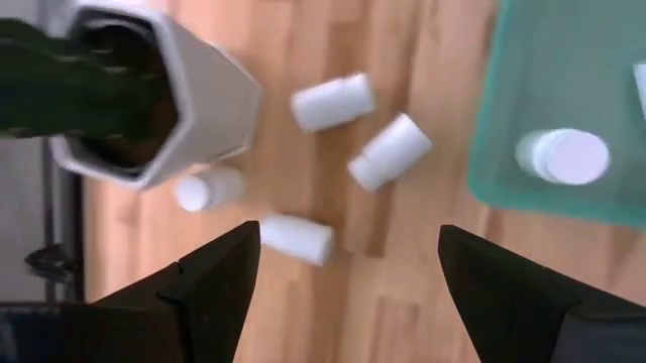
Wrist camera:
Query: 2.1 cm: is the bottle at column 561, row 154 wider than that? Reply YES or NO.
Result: YES
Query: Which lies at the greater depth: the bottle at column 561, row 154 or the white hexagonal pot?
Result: The white hexagonal pot
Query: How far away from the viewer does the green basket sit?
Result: 26.7 cm
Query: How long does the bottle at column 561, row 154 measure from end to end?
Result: 7.1 cm
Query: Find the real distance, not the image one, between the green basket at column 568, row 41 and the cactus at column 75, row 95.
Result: 36.3 cm
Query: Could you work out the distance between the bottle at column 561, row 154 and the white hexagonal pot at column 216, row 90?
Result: 25.6 cm
